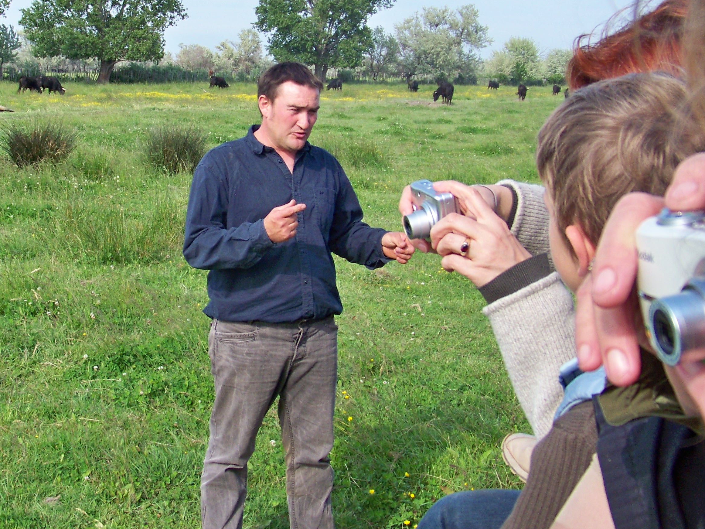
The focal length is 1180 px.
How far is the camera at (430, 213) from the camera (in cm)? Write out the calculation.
Edge pixels: (427, 179), (427, 240)
Actual size ≈ 7.5 cm
Size in pixels = 240 - 179 = 61 px
Distance = focal length * actual size / size in pixels = 1180 * 7.5 / 61 = 145.1 cm
